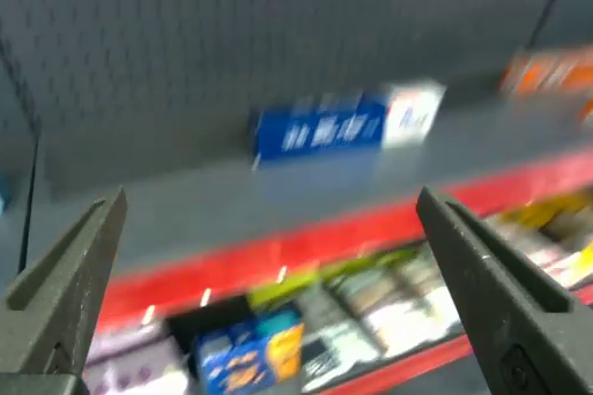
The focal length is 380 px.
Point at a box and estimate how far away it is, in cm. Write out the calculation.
Pixel: (247, 358)
Opposite edges: (199, 373), (300, 339)
Size in pixels = √((300 − 199)² + (373 − 339)²) = 107 px
True size ≈ 16.7 cm
Depth = focal length × true size / size in pixels = 380 × 16.7 / 107 = 59.3 cm
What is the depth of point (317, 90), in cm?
62.0
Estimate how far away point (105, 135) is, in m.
0.523
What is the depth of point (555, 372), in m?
0.070
